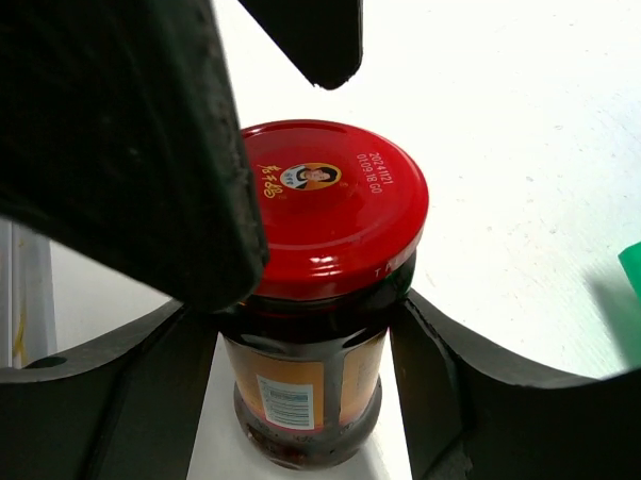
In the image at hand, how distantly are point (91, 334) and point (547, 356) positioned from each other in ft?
0.808

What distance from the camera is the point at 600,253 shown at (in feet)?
0.775

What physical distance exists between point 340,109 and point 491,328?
0.624 ft

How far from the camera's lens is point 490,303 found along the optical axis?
0.226m

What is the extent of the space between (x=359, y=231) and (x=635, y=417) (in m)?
0.062

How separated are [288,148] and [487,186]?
190mm

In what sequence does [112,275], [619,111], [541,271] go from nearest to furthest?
[541,271] < [112,275] < [619,111]

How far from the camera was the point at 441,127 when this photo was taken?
298mm

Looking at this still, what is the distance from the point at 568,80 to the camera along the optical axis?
1.030 ft

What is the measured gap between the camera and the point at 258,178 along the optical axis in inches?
4.25

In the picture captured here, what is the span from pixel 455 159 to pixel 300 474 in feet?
0.693

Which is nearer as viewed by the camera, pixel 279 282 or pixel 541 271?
pixel 279 282

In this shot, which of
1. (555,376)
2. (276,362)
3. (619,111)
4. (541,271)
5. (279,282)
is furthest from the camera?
(619,111)

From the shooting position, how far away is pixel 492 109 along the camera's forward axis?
30.4 cm

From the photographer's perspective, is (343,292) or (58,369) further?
(343,292)

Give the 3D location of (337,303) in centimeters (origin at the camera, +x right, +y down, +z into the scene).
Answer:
(0.4, 1.5, 9.7)

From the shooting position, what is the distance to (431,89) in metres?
0.319

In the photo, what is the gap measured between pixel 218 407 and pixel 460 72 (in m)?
0.294

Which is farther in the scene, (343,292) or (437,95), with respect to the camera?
(437,95)

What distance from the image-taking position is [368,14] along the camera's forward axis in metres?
0.379

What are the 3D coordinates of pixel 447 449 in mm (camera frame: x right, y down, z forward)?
(25, 41, 80)

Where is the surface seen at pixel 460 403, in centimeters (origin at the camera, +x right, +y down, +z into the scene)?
(2.4, 2.9, 7.2)

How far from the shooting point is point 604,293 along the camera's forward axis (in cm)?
22.4
